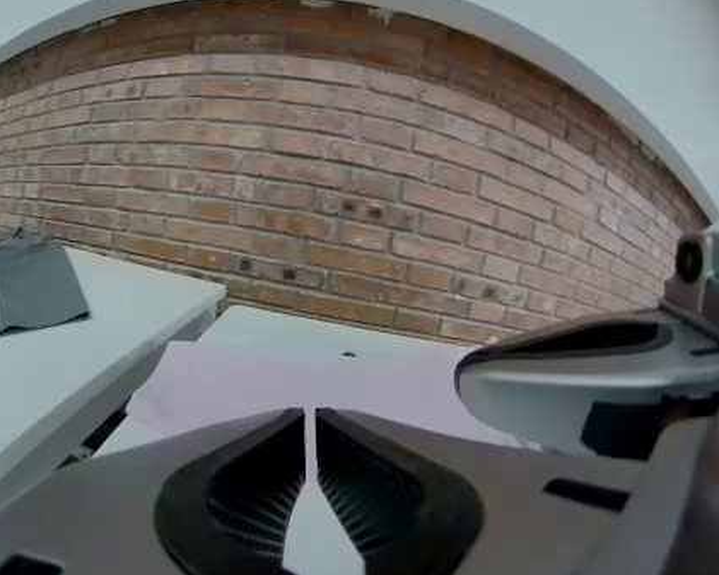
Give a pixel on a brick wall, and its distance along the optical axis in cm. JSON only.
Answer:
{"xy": [328, 183], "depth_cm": 51.9}

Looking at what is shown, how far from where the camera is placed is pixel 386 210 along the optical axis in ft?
1.805

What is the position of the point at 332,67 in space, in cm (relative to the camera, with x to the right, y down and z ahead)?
(-3.9, -46.8, 45.0)

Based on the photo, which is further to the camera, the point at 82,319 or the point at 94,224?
the point at 94,224

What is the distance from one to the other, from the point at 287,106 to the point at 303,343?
0.482m

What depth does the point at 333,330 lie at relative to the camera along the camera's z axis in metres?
0.400

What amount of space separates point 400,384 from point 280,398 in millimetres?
145

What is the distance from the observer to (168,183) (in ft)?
1.530

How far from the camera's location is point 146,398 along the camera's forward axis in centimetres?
16.7

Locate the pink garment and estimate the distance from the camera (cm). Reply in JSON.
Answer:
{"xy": [262, 377], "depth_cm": 24.8}

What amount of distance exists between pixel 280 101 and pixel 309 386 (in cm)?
55.0

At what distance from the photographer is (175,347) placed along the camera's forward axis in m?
0.238

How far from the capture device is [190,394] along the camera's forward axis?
192mm

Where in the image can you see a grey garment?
(36, 285)

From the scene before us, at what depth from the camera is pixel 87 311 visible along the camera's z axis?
0.227m

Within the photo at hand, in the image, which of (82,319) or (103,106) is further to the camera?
(103,106)

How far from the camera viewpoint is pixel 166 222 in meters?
0.490

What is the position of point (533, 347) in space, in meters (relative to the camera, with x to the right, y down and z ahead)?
(0.066, 0.022, 0.089)

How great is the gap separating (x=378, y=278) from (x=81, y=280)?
603 mm
